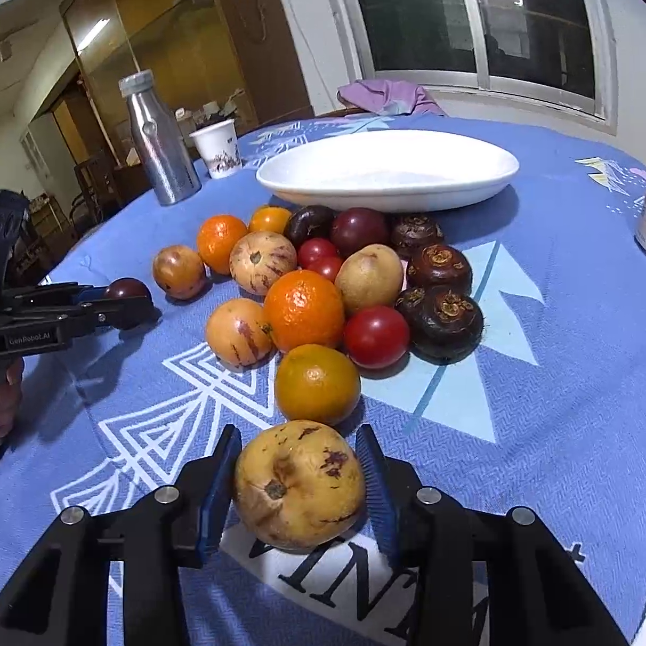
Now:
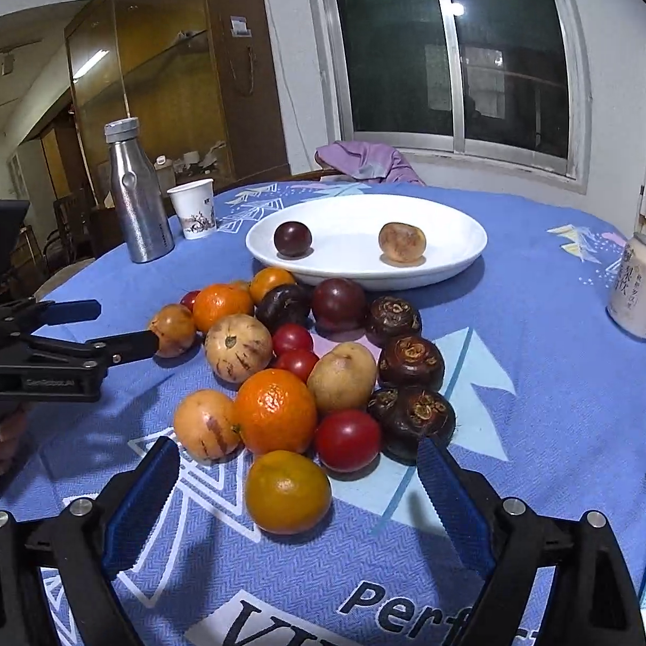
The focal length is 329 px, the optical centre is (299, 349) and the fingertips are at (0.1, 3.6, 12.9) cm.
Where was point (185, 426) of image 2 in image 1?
[216, 333]
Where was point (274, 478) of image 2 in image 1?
[303, 368]
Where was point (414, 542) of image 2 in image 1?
[445, 441]
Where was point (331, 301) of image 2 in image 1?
[356, 229]
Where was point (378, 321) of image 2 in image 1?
[404, 236]
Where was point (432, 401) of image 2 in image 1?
[459, 300]
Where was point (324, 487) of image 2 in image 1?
[353, 378]
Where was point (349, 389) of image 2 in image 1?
[375, 286]
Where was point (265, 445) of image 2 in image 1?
[294, 342]
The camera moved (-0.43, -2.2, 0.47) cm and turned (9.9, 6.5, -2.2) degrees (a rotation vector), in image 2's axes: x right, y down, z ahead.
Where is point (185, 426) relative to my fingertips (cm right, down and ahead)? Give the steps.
Same point in image 1: (216, 333)
Lens distortion: too large to triangulate
Estimated depth ≈ 16.2 cm
Right of the camera ≈ -6.0 cm
Down from the camera ≈ 4.0 cm
From the fingertips = (right, down, depth) - fingertips = (-6.0, 4.0, 16.2) - (0.1, 3.6, 12.9) = (-6.1, 0.4, 3.3) cm
Between the fingers? no
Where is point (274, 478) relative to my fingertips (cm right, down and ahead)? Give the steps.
Same point in image 1: (303, 368)
Lens distortion: too large to triangulate
Estimated depth ≈ 12.5 cm
Right of the camera ≈ -1.0 cm
Down from the camera ≈ 5.2 cm
From the fingertips = (right, down, depth) - fingertips = (-1.0, 5.2, 12.5) - (0.1, 3.6, 12.9) = (-1.1, 1.6, -0.4) cm
Between the fingers? maybe
